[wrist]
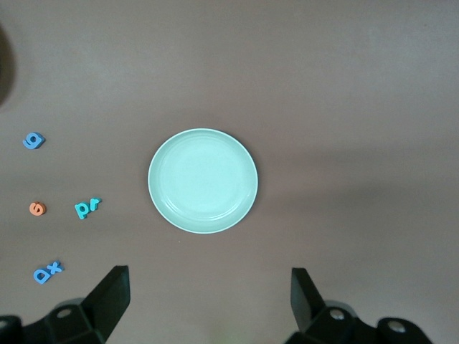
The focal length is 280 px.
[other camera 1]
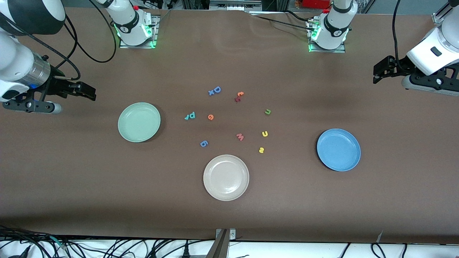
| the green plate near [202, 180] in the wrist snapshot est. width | 19.8 cm |
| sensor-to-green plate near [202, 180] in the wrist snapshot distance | 52.2 cm |
